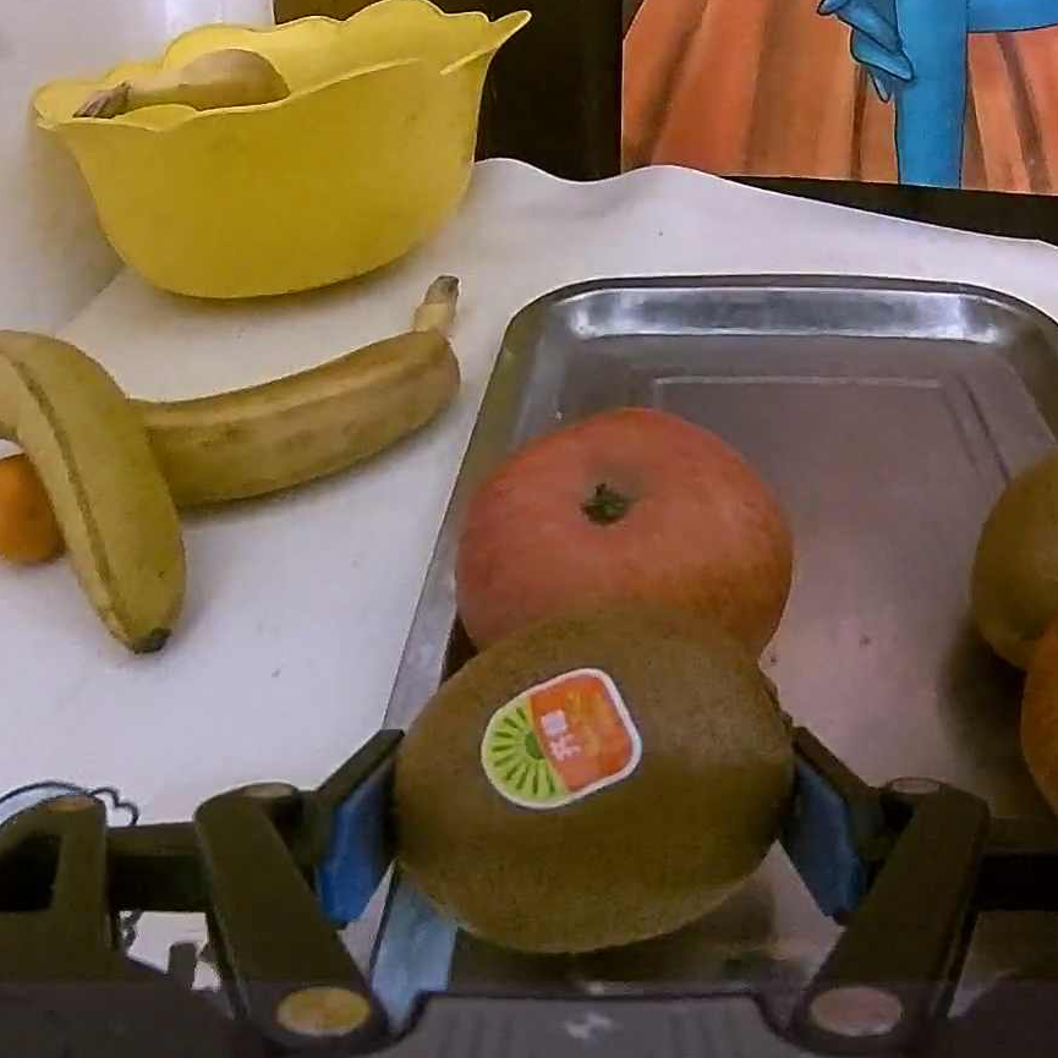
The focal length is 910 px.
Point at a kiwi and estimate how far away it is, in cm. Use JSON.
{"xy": [554, 831], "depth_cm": 11.2}
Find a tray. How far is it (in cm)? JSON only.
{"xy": [887, 405], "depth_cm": 29.3}
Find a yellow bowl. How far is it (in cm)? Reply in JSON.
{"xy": [323, 185], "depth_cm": 30.7}
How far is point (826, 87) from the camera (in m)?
0.671
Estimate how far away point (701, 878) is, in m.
0.116
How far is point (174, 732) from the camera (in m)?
0.197
